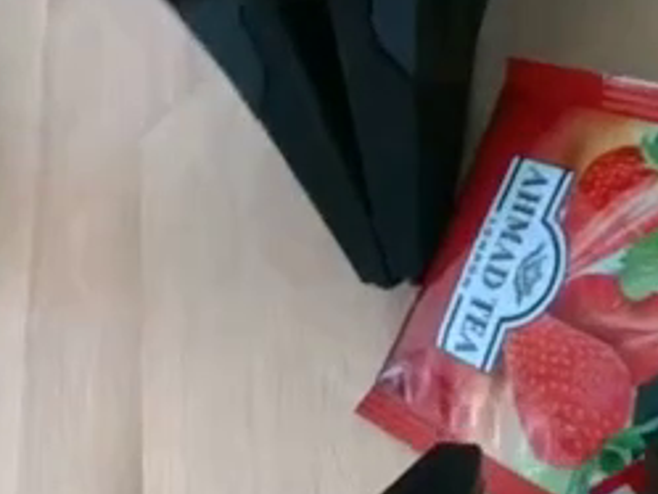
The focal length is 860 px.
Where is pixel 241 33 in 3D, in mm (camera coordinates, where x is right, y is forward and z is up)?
(-14, 154, 36)

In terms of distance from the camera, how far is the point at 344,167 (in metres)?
0.146

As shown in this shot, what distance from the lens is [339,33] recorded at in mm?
143

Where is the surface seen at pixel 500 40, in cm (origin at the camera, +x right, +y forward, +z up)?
(3.1, 15.6, 3.7)

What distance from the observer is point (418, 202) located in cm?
13.8

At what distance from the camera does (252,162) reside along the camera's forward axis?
207 mm

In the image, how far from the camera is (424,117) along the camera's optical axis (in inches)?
5.31

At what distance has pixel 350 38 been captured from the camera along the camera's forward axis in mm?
141

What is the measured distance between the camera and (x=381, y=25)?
13.7 centimetres

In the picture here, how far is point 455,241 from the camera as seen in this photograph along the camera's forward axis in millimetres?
140

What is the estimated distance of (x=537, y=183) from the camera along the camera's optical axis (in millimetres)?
133

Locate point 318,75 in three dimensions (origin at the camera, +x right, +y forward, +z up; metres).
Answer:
(-0.001, 0.150, 0.028)
